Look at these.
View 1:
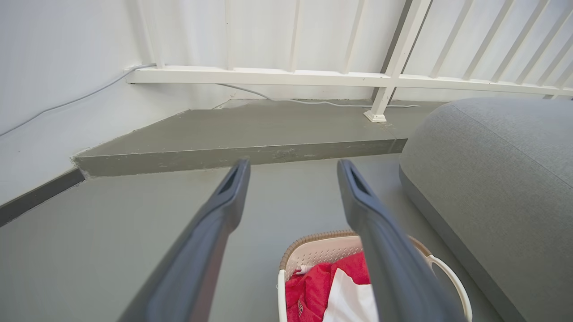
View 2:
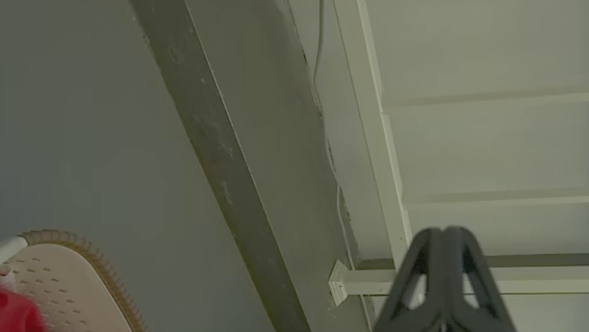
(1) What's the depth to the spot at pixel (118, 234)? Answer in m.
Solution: about 0.676 m
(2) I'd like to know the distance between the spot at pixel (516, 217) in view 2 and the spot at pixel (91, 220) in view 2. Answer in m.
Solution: about 0.847 m
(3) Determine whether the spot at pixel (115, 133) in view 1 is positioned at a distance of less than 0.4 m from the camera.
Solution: no
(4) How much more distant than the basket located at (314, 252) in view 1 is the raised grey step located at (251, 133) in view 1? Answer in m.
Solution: about 0.314 m
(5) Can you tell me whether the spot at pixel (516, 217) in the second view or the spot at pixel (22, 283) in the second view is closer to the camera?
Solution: the spot at pixel (22, 283) in the second view
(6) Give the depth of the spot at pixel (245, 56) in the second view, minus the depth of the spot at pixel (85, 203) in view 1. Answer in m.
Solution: 0.302 m
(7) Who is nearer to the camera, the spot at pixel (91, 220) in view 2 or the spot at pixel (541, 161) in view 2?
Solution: the spot at pixel (91, 220) in view 2
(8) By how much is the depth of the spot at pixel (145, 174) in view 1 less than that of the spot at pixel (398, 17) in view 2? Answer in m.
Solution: 0.357 m
